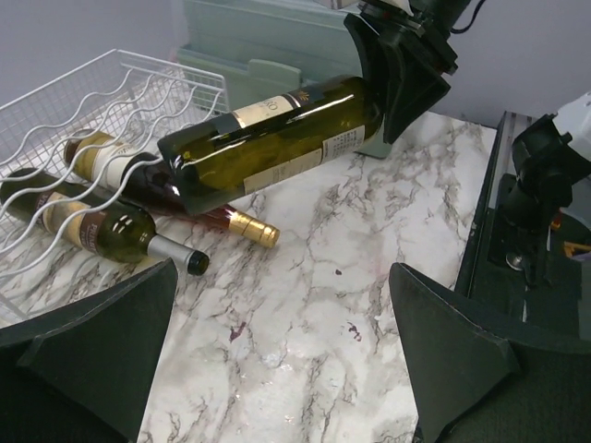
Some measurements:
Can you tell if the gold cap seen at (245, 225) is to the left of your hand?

Yes

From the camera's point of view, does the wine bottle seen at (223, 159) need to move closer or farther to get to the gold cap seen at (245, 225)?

Farther

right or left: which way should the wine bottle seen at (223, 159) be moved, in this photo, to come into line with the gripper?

Right

